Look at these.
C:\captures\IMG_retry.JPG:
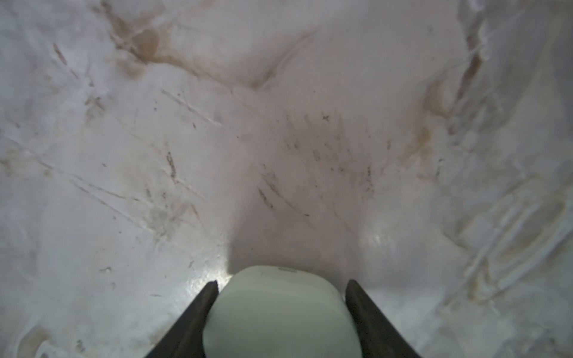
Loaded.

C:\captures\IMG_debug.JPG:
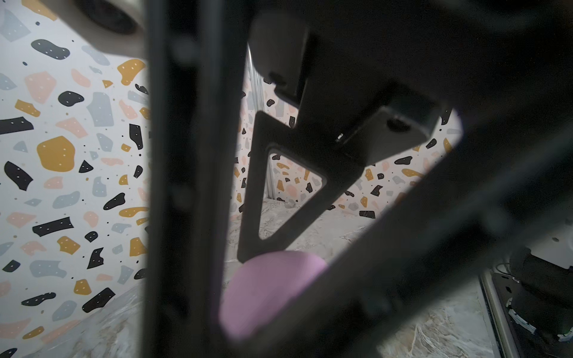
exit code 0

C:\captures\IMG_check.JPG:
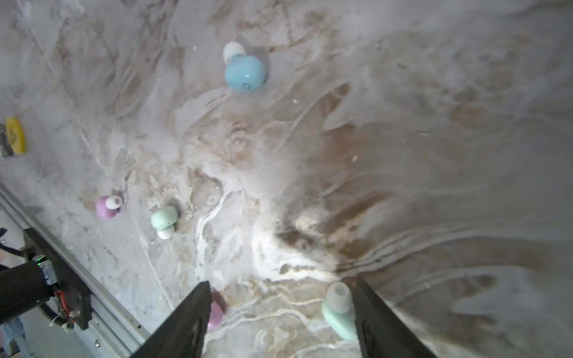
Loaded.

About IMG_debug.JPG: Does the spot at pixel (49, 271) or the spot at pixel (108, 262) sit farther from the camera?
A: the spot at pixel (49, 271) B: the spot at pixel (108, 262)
B
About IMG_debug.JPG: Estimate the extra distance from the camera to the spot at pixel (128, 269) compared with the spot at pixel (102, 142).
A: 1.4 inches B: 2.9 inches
B
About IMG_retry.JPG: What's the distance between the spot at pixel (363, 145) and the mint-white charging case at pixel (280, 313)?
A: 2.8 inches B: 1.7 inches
A
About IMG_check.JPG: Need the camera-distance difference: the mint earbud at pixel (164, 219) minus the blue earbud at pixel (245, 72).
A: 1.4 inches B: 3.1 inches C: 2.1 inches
C
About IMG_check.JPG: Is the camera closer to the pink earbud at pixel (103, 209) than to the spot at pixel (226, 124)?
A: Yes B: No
B
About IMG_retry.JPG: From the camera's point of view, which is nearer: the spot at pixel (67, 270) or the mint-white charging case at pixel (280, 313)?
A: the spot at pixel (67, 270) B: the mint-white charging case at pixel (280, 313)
B
